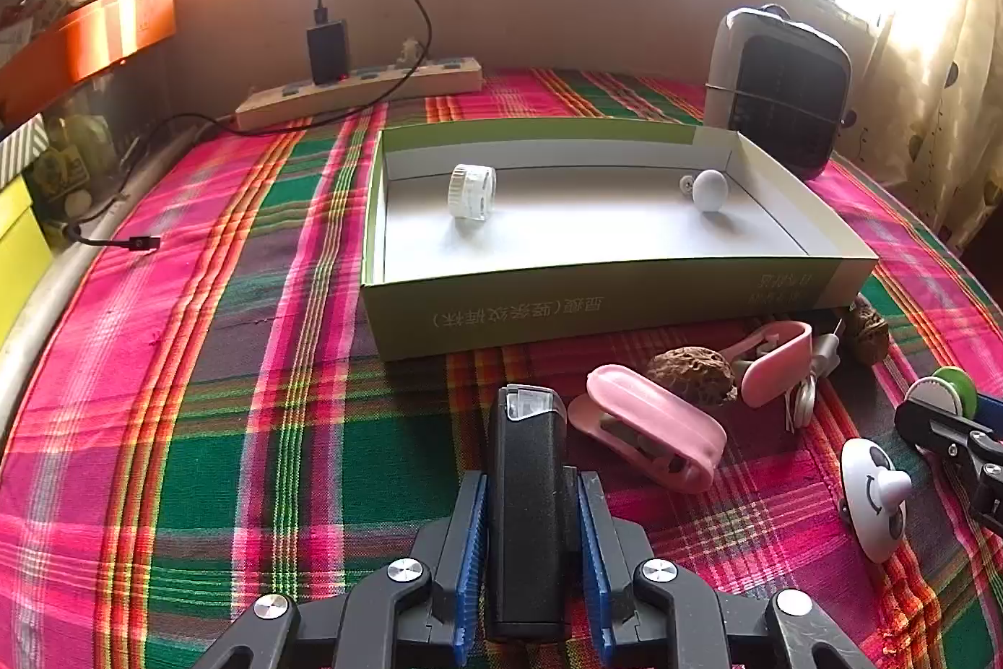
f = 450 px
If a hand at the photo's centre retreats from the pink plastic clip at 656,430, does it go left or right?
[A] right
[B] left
B
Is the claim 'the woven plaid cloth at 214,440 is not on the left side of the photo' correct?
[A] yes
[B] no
B
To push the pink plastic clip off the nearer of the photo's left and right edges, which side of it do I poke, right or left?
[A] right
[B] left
B
